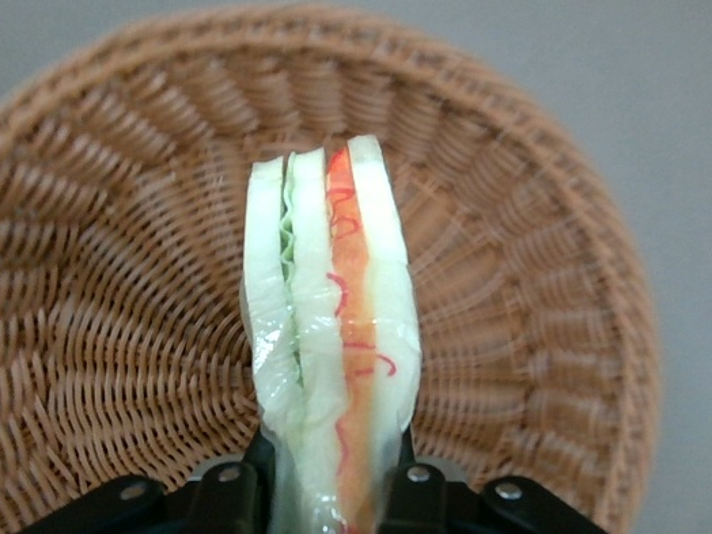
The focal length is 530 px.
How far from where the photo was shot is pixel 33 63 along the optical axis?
238mm

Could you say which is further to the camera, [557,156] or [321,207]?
[557,156]

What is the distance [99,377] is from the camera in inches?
9.46

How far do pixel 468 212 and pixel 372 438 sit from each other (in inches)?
5.12

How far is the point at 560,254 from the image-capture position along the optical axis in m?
0.210

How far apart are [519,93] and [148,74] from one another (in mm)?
133

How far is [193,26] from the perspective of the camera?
0.184 m

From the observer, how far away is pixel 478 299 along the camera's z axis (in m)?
0.240

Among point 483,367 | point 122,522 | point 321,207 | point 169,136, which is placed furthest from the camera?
point 483,367

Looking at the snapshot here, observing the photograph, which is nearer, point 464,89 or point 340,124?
point 464,89

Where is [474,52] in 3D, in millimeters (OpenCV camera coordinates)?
(56, -100, 243)

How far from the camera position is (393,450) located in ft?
0.432

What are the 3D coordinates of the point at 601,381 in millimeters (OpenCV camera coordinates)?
(100, 46, 209)

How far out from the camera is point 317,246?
0.498 ft

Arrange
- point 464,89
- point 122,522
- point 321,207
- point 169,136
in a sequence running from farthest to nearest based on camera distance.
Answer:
point 169,136 → point 464,89 → point 321,207 → point 122,522

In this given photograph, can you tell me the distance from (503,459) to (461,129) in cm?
15.4

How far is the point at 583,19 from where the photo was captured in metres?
0.243

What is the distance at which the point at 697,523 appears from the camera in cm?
26.9

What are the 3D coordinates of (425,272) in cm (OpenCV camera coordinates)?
(3.2, 0.2, 23.9)

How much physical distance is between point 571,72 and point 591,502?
0.628ft

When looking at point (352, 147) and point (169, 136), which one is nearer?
point (352, 147)

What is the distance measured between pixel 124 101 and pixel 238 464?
0.469 feet

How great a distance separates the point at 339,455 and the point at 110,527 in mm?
51
